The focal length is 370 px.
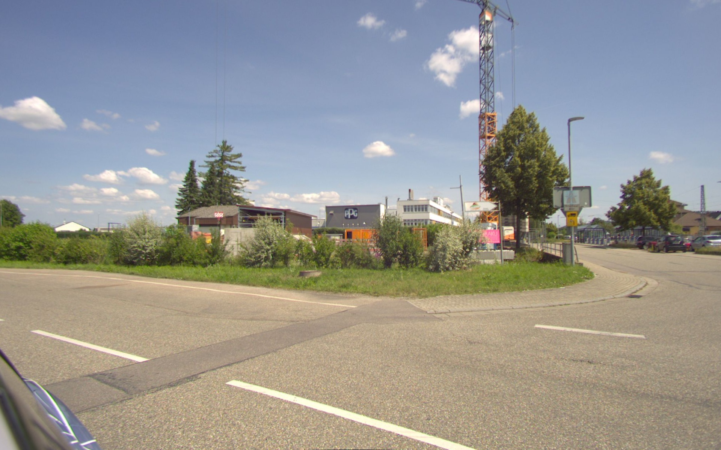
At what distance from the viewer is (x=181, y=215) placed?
64.2 metres

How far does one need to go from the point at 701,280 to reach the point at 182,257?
2151 cm

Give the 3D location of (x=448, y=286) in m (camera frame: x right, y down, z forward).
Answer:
(2.74, 1.79, 10.96)

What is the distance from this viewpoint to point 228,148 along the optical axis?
2770 inches

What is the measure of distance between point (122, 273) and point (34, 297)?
328 inches

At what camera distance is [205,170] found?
69208mm

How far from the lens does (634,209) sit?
44.9 meters

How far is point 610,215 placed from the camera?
4951 cm

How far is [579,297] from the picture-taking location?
354 inches

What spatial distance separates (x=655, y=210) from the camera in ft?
147

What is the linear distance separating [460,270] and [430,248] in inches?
95.5

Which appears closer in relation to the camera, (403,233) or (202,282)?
(202,282)

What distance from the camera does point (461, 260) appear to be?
599 inches

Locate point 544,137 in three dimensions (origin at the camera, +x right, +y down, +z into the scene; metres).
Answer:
(14.37, -6.37, 28.35)

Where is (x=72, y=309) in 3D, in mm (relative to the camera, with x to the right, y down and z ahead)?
(-6136, 1806, 8142)

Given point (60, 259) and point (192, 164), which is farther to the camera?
point (192, 164)

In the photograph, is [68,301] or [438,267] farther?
[438,267]

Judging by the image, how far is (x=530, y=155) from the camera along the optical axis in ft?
93.7

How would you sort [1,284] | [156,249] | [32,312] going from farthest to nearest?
[156,249] > [1,284] > [32,312]

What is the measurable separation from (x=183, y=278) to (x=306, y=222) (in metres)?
36.0

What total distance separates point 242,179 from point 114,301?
65.5 metres

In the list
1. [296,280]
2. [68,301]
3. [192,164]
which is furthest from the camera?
[192,164]

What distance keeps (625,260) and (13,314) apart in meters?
26.8
